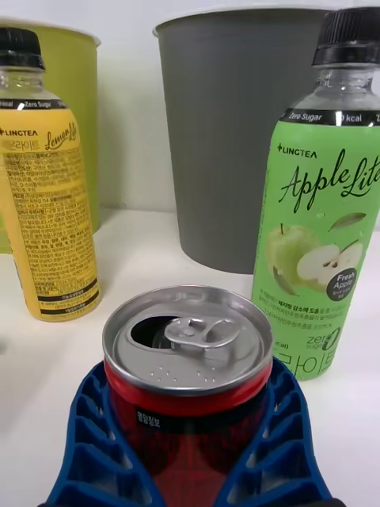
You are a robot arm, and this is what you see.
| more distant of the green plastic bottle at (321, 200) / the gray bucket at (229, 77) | gray bucket |
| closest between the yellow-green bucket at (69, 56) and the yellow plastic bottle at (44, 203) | yellow plastic bottle |
